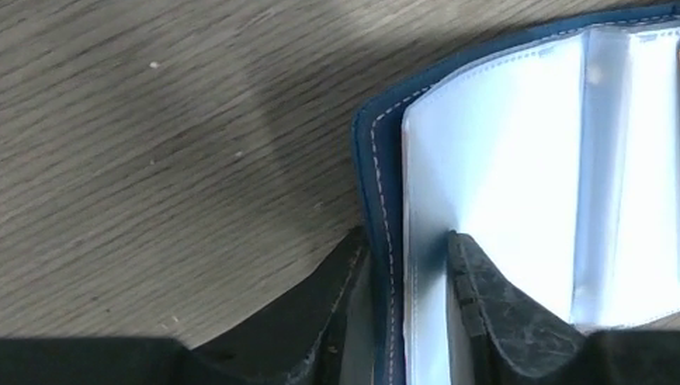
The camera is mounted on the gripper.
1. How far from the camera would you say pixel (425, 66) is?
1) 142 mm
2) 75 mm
1) 142 mm
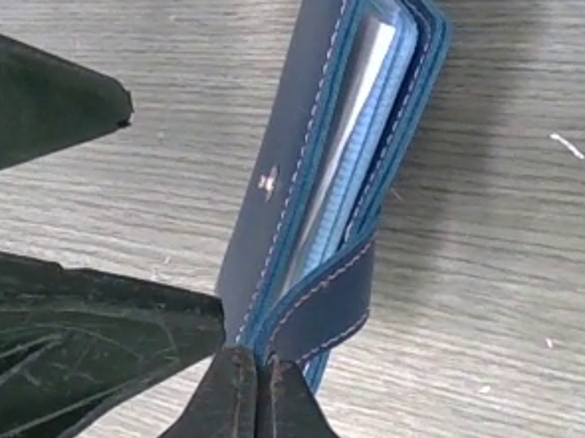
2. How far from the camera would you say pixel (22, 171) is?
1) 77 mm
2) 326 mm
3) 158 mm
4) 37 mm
2) 326 mm
